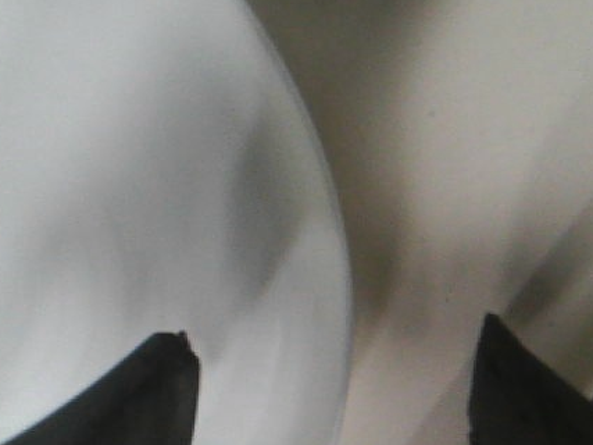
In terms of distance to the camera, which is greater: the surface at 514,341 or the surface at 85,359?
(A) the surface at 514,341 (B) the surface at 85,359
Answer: B
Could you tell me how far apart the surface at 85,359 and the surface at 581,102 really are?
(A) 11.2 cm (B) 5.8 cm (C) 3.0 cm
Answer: A
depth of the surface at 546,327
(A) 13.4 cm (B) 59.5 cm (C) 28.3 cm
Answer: A
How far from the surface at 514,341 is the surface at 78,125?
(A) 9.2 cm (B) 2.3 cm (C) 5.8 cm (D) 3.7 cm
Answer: A
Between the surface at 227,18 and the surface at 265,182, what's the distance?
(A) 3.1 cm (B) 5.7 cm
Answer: A
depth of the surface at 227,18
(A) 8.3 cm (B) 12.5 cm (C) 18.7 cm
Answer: B
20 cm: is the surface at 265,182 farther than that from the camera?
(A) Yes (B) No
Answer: B
